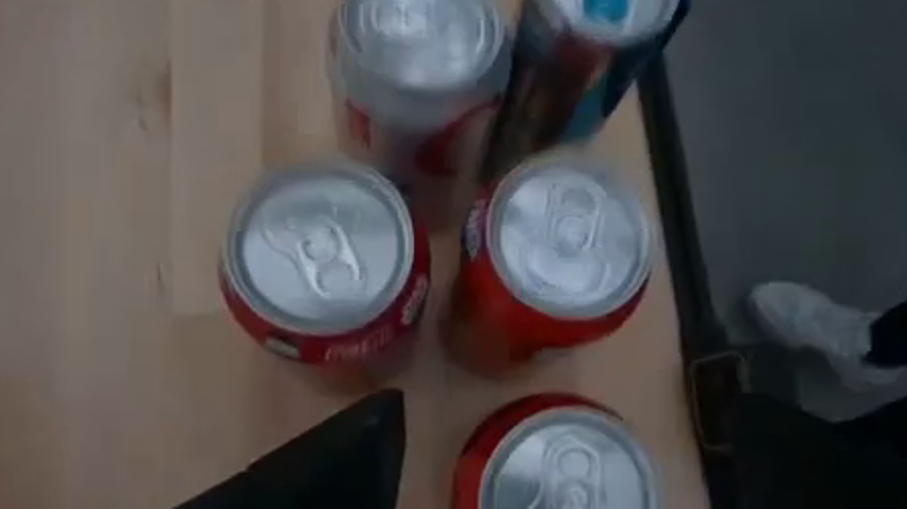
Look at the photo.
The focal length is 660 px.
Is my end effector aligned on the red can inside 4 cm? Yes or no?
no

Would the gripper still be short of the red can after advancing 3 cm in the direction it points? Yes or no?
yes

